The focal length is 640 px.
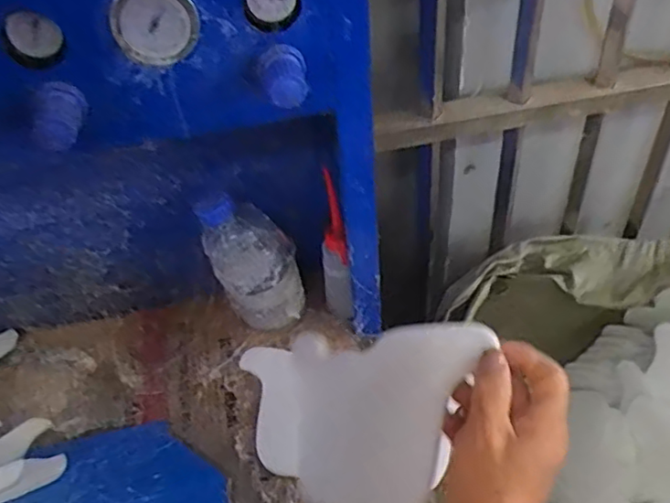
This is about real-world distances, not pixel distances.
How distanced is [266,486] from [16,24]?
0.440m

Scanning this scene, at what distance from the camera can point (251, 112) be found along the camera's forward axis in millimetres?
478

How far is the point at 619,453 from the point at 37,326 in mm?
694

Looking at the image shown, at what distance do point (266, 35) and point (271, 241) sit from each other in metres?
0.240

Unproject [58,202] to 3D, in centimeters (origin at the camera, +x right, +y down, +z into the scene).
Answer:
(-27.2, -4.8, 62.7)

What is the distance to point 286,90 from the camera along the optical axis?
450 millimetres

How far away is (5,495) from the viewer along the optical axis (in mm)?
564

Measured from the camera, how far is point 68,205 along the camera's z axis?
2.086ft

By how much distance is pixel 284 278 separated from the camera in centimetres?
66.3

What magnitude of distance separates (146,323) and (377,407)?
37.0 cm

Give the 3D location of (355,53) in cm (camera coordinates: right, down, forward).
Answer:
(1.5, -14.9, 48.0)

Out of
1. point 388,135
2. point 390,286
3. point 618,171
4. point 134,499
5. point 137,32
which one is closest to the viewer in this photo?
point 137,32

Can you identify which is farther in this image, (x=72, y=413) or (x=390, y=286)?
(x=390, y=286)

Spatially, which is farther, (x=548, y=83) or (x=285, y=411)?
(x=548, y=83)

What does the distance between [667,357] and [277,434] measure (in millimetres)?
447

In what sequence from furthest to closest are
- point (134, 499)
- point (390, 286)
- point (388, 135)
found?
point (390, 286)
point (388, 135)
point (134, 499)

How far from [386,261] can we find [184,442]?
0.423 meters

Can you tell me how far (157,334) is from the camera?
28.55 inches

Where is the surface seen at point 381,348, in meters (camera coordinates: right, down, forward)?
(0.033, 0.068, 0.446)

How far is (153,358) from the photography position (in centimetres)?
70.5

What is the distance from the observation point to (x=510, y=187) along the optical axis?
2.513 feet

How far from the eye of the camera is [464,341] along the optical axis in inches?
16.47

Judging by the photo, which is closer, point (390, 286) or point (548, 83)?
point (548, 83)
